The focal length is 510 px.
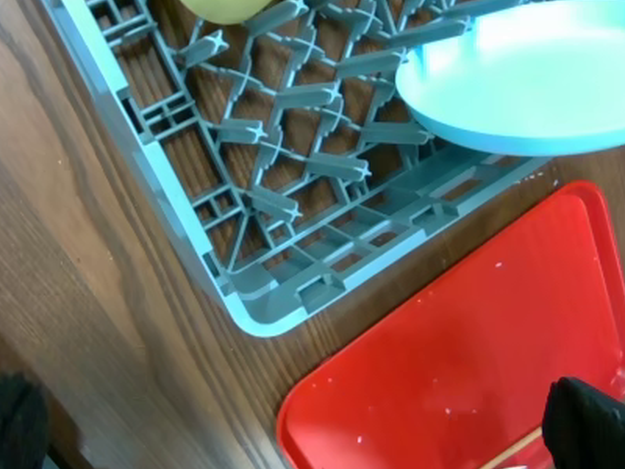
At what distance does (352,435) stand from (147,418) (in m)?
0.189

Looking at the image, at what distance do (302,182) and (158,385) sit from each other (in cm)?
19.0

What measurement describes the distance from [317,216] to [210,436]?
0.655ft

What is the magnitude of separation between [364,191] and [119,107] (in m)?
0.217

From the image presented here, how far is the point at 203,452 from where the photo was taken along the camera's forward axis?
41.2 centimetres

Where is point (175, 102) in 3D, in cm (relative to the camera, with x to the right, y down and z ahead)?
(-9.5, -9.1, 34.6)

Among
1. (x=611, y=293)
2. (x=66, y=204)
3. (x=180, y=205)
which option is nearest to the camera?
(x=180, y=205)

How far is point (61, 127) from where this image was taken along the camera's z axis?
12.65 inches

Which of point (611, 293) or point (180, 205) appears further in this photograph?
point (611, 293)

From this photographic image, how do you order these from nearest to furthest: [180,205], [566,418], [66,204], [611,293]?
[566,418], [180,205], [66,204], [611,293]

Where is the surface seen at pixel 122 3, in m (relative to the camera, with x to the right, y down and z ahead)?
(-0.124, -0.150, 0.322)

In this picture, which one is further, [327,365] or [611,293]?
[611,293]

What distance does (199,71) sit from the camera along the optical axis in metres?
0.349

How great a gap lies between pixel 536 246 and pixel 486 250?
6.5 centimetres

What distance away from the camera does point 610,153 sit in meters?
0.537

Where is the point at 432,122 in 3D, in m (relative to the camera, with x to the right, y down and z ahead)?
(0.071, -0.066, 0.302)

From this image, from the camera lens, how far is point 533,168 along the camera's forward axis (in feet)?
1.167

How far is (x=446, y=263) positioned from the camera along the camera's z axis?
0.476 m

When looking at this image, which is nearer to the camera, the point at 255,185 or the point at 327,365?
the point at 255,185

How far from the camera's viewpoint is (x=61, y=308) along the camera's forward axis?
1.130 feet

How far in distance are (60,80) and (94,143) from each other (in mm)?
44

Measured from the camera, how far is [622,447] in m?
0.075

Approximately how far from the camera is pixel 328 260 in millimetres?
350
